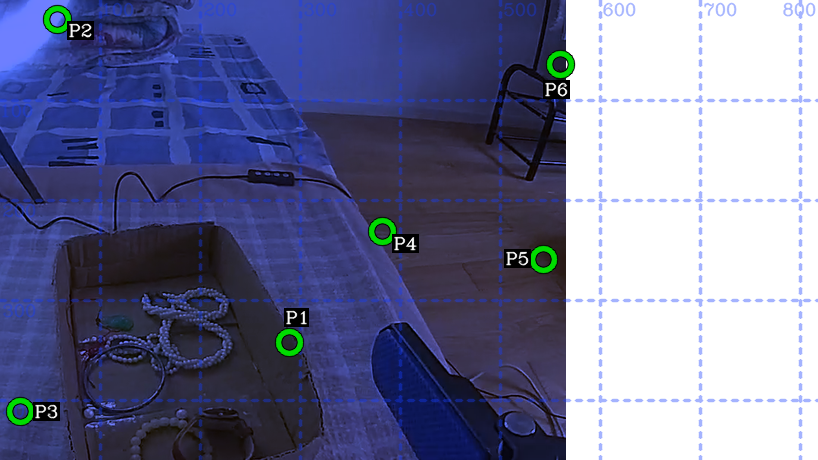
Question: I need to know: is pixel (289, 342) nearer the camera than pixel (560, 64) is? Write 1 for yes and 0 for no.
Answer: 1

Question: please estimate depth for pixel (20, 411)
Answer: 12.4 in

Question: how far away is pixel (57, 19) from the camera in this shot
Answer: 15.0 in

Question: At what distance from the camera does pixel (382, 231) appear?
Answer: 48.5 in

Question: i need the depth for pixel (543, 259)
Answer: 48.2 in

